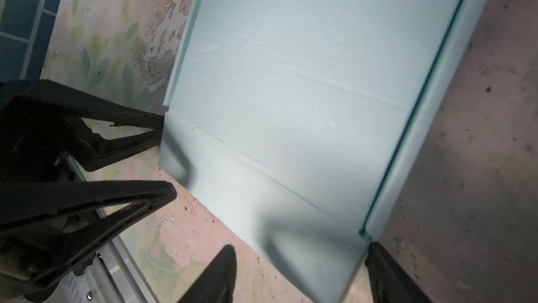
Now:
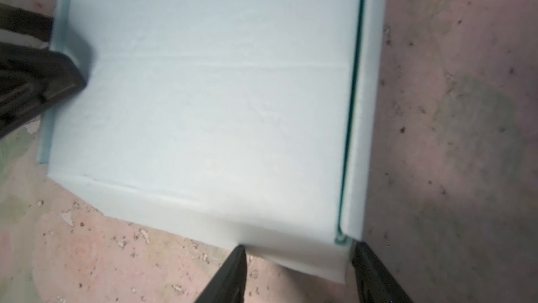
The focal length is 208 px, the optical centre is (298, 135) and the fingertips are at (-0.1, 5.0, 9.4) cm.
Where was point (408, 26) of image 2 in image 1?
out of view
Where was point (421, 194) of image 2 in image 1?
[503, 149]
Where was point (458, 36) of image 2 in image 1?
out of view
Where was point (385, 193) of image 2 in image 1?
[464, 148]
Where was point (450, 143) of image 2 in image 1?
out of view
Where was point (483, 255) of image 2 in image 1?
out of view
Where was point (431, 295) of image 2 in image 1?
[505, 242]
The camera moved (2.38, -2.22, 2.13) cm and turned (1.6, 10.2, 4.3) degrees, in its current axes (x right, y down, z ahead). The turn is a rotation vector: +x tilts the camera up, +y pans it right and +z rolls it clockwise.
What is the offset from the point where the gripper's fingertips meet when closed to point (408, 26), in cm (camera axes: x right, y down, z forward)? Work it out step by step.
Same point in image 1: out of view, so can't triangulate
Depth by eye ≈ 9.9 cm
Right of the camera ≈ 5.3 cm
Down from the camera ≈ -4.9 cm
From the fingertips = (right, down, depth) - fingertips = (5.3, -4.9, 9.9) - (-0.1, 5.0, 9.4) = (5.4, -9.9, 0.5) cm
Between the fingers? no
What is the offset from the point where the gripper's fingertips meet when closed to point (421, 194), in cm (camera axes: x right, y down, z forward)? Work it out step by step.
Same point in image 1: (503, 149)
Lens distortion: small
Without the rotation = (503, 149) rotated by (-1.6, -10.2, -4.3) degrees = (441, 140)
Parallax in y = 140 - 194 = -54 px
Pixels from centre = 140 - 135 = 5 px
Depth = (focal length × move down - pixels from centre × move ahead) / parallax = (208 × (-2.22) - 5 × 2.13) / (-54) = (-461.76 - 10.65) / (-54) = -472.41 / (-54) = 8.7 cm
Right of the camera ≈ 5.2 cm
Down from the camera ≈ 2.3 cm
From the fingertips = (right, down, depth) - fingertips = (5.2, 2.3, 8.7) - (-0.1, 5.0, 9.4) = (5.3, -2.7, -0.7) cm
Between the fingers? no
